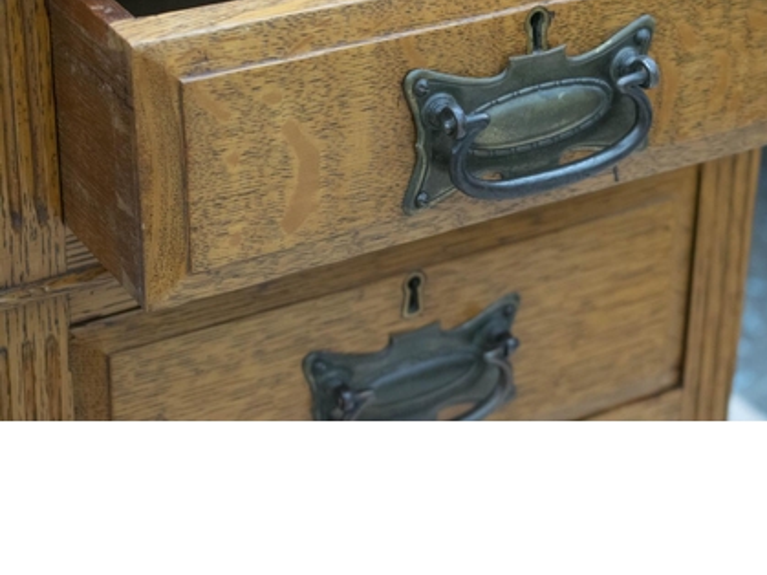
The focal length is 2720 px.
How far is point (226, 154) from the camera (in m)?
1.109
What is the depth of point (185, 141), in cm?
109.6
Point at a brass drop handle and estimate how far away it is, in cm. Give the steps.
Location: (531, 119)
Endpoints: (416, 163), (658, 75)
Apparent size = √((658 - 416)² + (163 - 75)²) = 258 px
True size ≈ 11.1 cm
Distance from the camera = focal length × true size / apparent size = 2720 × 11.1 / 258 = 117.0 cm
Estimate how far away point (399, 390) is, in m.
1.348
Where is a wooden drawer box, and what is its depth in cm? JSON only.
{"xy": [345, 11], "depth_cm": 111.5}
